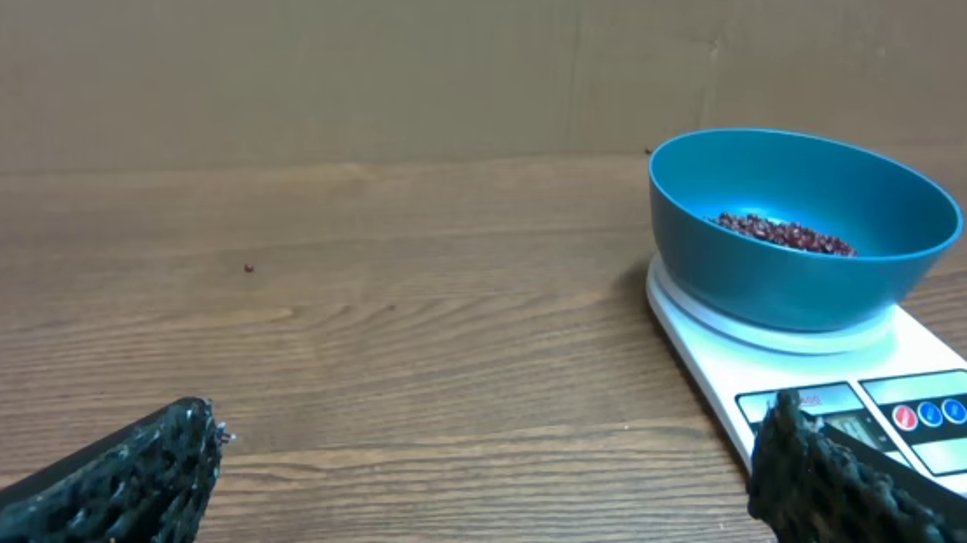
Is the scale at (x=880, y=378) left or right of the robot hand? Right
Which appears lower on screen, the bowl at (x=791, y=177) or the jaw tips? The jaw tips
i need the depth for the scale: 30.7 cm
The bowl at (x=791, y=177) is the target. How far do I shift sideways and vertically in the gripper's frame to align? Right 21.0 cm, down 7.1 cm
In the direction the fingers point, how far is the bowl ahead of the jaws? 30.7 cm
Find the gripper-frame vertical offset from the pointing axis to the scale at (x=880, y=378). Down 13.5 cm
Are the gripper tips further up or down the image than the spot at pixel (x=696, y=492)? Up
